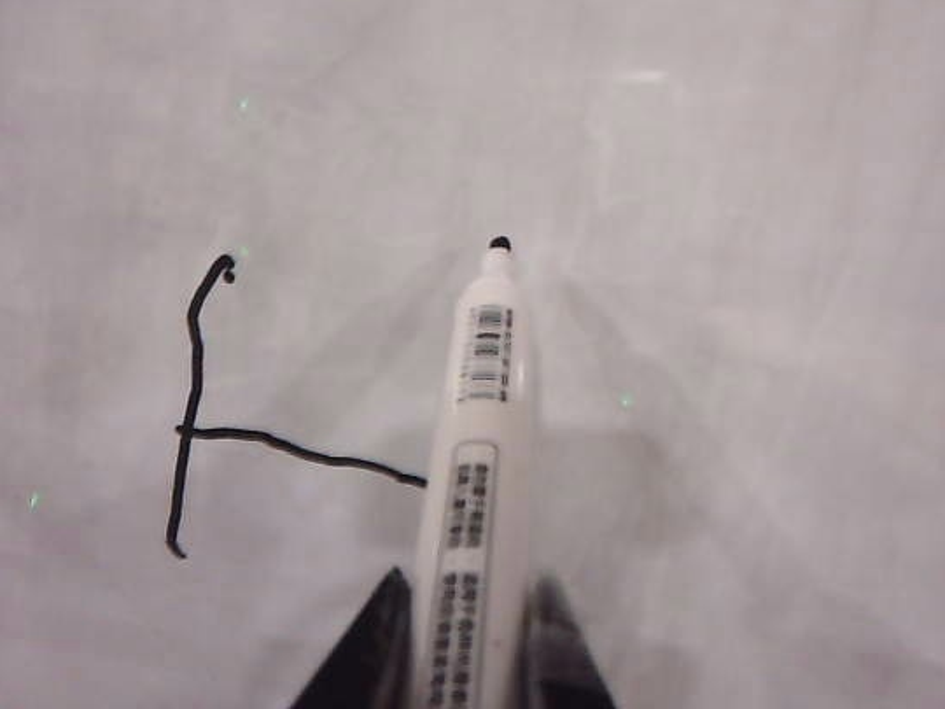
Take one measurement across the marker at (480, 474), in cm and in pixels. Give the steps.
Physical size ≈ 1.3 cm
Edges: (429, 471), (526, 477)
Apparent size = √((526 − 429)² + (477 − 471)²) = 97 px
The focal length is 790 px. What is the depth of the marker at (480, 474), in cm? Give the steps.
Depth = focal length × physical size ÷ apparent size = 790 × 1.3 ÷ 97 = 10.6 cm
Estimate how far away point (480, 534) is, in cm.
9.9
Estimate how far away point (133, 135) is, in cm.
18.9
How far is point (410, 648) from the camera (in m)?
0.09
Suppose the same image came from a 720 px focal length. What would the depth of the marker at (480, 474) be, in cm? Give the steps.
Depth = focal length × physical size ÷ apparent size = 720 × 1.3 ÷ 97 = 9.6 cm
